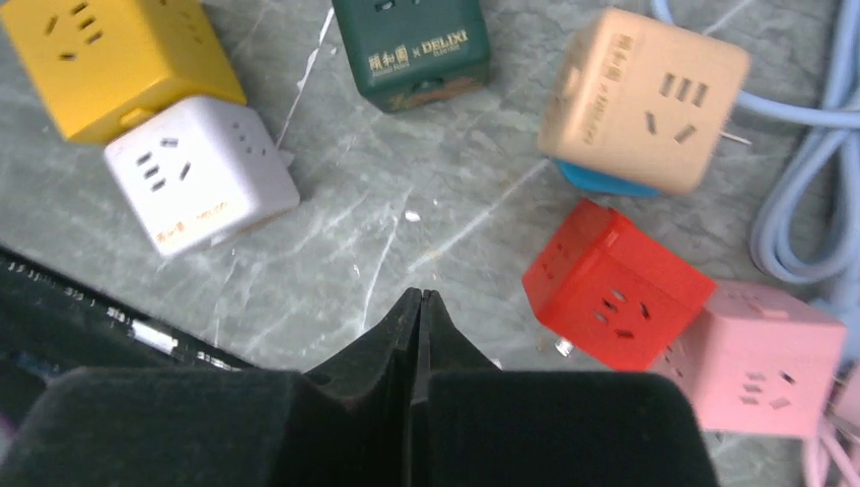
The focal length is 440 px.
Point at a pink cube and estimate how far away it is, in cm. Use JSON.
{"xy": [750, 362], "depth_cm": 20.0}
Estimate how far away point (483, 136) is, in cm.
23.8
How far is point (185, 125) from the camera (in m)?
0.187
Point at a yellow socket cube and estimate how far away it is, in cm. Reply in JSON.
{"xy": [121, 56], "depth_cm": 17.4}
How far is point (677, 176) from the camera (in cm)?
16.7
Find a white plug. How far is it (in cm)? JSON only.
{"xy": [198, 167], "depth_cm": 19.0}
